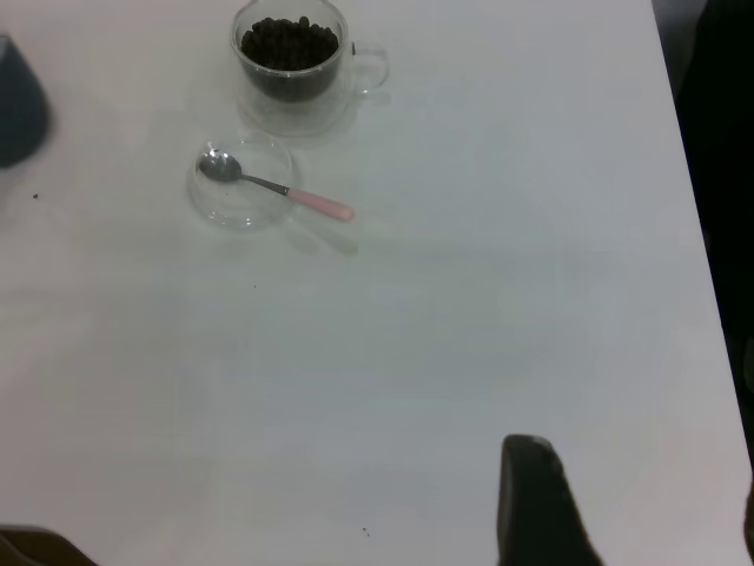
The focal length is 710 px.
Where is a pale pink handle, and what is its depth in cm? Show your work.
Pixel: (323, 205)
Edge pixels: (287, 192), (354, 216)
Size in pixels = sqrt((354 - 287)^2 + (216 - 192)^2) = 71 px
Physical size ≈ 5.5 cm
Depth = focal length * physical size / size in pixels = 710 * 5.5 / 71 = 55.0 cm
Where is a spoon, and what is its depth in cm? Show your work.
Pixel: (220, 168)
Edge pixels: (199, 159), (353, 211)
Size in pixels = sqrt((353 - 199)^2 + (211 - 159)^2) = 163 px
Physical size ≈ 12.8 cm
Depth = focal length * physical size / size in pixels = 710 * 12.8 / 163 = 55.8 cm
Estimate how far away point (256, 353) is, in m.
0.490
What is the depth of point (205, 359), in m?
0.486
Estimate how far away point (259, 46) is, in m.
0.545
